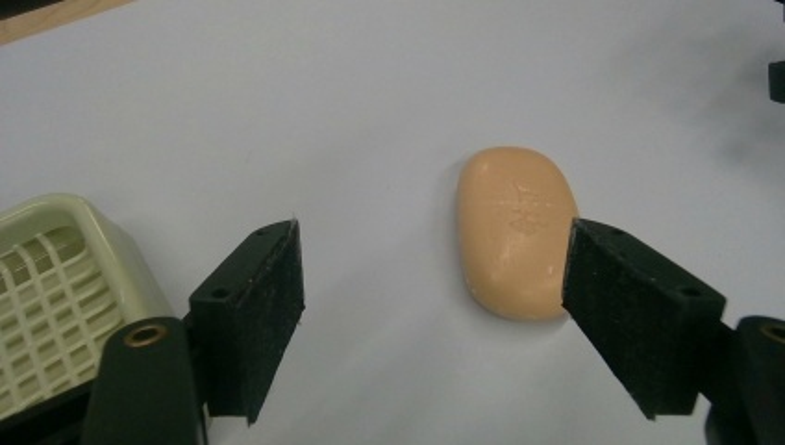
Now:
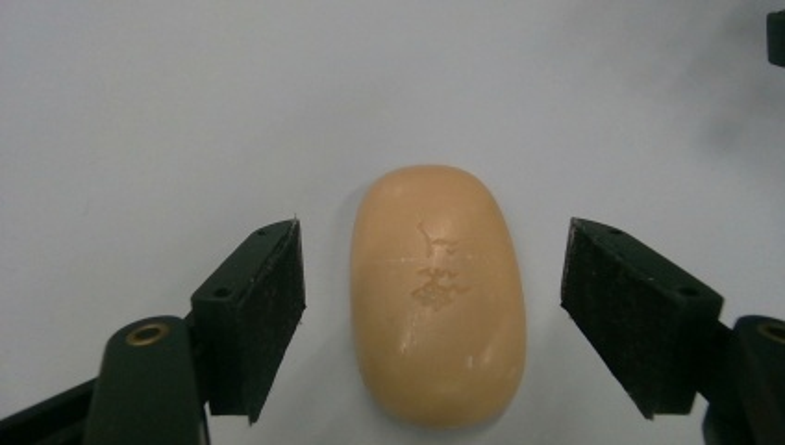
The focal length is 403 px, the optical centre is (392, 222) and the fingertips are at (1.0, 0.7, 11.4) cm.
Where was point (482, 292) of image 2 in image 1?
[558, 227]
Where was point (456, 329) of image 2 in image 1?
[541, 248]
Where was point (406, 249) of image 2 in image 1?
[504, 196]
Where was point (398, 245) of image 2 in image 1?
[498, 193]
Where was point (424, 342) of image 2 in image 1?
[519, 254]
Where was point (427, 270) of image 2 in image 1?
[519, 210]
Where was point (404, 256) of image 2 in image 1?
[503, 200]
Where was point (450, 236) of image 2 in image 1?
[534, 190]
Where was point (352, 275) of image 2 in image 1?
[459, 216]
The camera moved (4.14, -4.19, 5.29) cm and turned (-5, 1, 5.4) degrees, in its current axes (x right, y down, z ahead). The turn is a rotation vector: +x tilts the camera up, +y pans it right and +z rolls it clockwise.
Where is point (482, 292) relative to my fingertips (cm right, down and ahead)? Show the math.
Same point in image 1: (558, 227)
Lens distortion: small
With the camera's turn undone = (558, 227) rotated by (5, -1, -5.4) degrees = (549, 177)
Parallax in y = 177 - 292 = -115 px
Pixels from centre = 177 - 222 = -45 px
Depth = (focal length × move down - pixels from centre × move ahead) / parallax = (403 × (-4.19) - (-45) × 5.29) / (-115) = (-1688.57 - (-238.05)) / (-115) = -1450.52 / (-115) = 12.6 cm
Right of the camera = (x - centre x) × depth / focal length = (482 - 392) × 12.6 / 403 = 2.8 cm
Down from the camera = (y - centre y) × depth / focal length = (292 - 222) × 12.6 / 403 = 2.2 cm
Offset = (right, down, depth) - fingertips = (2.8, 2.2, 12.6) - (1.0, 0.7, 11.4) = (1.8, 1.5, 1.2) cm
Between the fingers? maybe
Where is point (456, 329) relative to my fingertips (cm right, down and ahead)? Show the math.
Same point in image 1: (541, 248)
Lens distortion: small
With the camera's turn undone = (541, 248) rotated by (5, -1, -5.4) degrees = (533, 199)
Parallax in y = 199 - 329 = -130 px
Pixels from centre = 199 - 222 = -23 px
Depth = (focal length × move down - pixels from centre × move ahead) / parallax = (403 × (-4.19) - (-23) × 5.29) / (-130) = (-1688.57 - (-121.67)) / (-130) = -1566.9 / (-130) = 12.1 cm
Right of the camera = (x - centre x) × depth / focal length = (456 - 392) × 12.1 / 403 = 1.9 cm
Down from the camera = (y - centre y) × depth / focal length = (329 - 222) × 12.1 / 403 = 3.2 cm
Offset = (right, down, depth) - fingertips = (1.9, 3.2, 12.1) - (1.0, 0.7, 11.4) = (0.9, 2.5, 0.7) cm
Between the fingers? no
